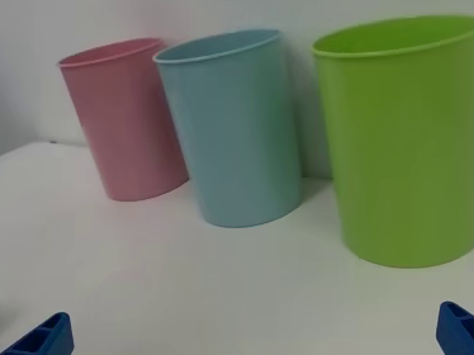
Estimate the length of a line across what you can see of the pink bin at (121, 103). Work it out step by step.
Physical span ≈ 25.8 cm
Opposite edges: (108, 44), (158, 194)
Apparent span = √((158 - 108)² + (194 - 44)²) = 158 px
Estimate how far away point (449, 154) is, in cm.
43.0
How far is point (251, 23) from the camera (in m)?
0.645
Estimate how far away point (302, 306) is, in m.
0.478
